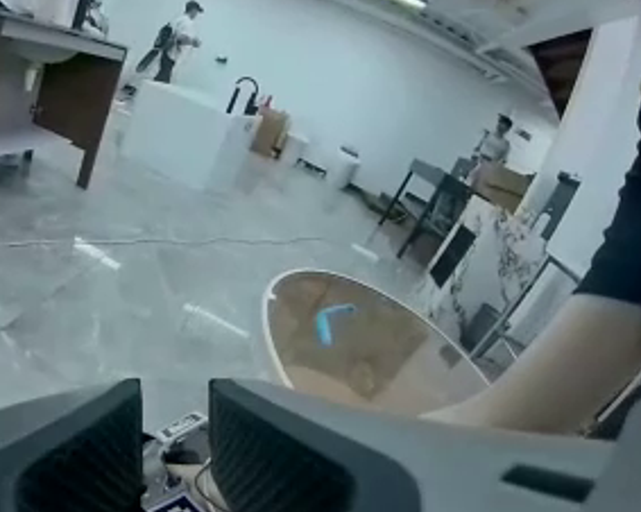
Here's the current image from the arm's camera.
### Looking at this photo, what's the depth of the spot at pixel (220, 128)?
199.1 centimeters

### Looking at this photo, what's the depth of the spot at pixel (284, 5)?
427.5 centimeters

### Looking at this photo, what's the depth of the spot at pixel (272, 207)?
265.4 centimeters

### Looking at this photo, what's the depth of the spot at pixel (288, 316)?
76.0 centimeters

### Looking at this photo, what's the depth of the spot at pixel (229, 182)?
265.4 centimeters

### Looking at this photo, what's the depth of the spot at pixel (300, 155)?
493.7 centimeters

